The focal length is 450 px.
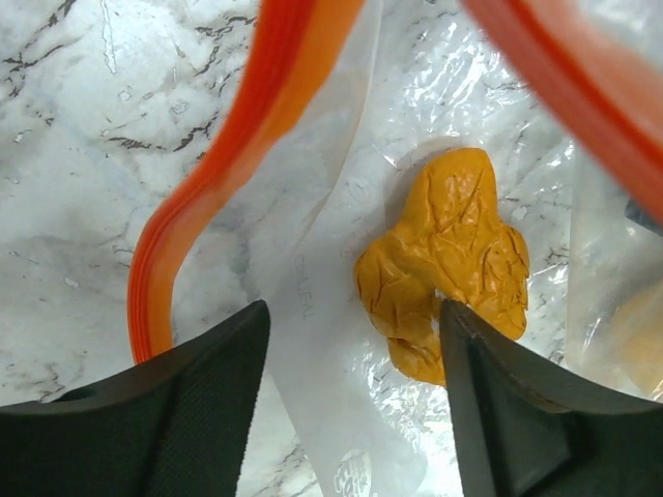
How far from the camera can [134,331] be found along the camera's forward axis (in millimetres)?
164

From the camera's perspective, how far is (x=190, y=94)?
5.08 inches

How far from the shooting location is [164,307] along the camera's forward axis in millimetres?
161

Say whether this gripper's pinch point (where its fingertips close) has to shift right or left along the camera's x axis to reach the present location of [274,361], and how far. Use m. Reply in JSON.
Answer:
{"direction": "left", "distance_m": 0.030}

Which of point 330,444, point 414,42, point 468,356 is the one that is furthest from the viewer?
point 330,444

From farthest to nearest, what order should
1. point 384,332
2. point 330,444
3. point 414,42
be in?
point 330,444 → point 384,332 → point 414,42

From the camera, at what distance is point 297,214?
0.489 ft

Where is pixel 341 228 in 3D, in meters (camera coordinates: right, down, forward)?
(0.004, -0.007, 0.153)

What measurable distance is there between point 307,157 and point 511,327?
0.090 metres

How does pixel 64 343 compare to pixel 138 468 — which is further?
pixel 64 343

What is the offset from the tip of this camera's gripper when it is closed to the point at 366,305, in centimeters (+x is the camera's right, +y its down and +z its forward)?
(0.4, -0.1, 0.5)

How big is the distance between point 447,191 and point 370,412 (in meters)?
0.110

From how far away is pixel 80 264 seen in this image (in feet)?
0.496

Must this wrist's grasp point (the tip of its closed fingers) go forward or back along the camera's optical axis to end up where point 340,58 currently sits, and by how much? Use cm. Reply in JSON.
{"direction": "back", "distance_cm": 2.2}

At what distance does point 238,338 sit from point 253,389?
22 millimetres

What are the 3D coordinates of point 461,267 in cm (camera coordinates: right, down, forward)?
(4.2, 0.6, 14.1)

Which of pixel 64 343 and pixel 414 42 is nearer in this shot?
pixel 414 42

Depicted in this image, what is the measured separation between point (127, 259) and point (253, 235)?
0.041 meters

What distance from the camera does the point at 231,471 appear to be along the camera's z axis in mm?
111

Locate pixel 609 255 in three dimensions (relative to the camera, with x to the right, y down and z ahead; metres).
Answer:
(0.111, 0.003, 0.168)

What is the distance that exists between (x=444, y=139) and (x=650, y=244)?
10.1 cm

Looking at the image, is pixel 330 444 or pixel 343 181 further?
pixel 330 444

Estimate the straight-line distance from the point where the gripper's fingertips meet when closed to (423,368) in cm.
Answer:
3.4

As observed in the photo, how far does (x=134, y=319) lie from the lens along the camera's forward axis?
16.2cm

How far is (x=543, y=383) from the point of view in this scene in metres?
0.075

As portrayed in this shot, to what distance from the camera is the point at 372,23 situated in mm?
123

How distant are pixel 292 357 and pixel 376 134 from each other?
0.092 metres
